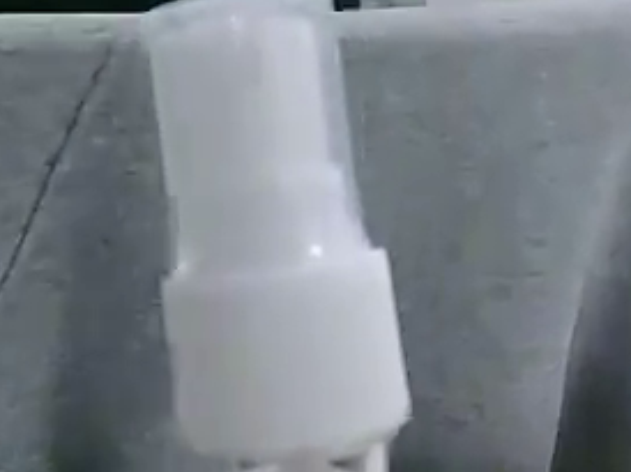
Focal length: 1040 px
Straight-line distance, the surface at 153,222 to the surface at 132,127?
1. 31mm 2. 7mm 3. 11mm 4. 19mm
1.
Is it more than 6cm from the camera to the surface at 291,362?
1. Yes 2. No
1.
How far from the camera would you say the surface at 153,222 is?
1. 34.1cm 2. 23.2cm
1.
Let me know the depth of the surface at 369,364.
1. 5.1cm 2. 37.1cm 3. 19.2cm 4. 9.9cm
4.
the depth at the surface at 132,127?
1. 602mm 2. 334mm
2.
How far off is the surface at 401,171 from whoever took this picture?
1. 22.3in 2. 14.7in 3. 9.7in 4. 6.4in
2.
